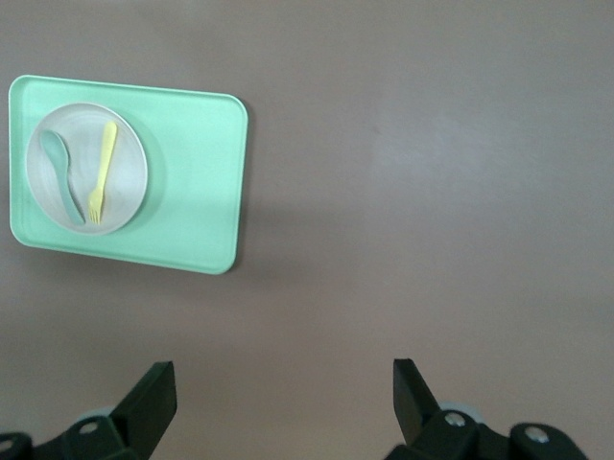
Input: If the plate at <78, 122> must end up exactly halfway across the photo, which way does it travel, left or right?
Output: right
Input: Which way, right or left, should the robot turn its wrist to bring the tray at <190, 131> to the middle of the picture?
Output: left
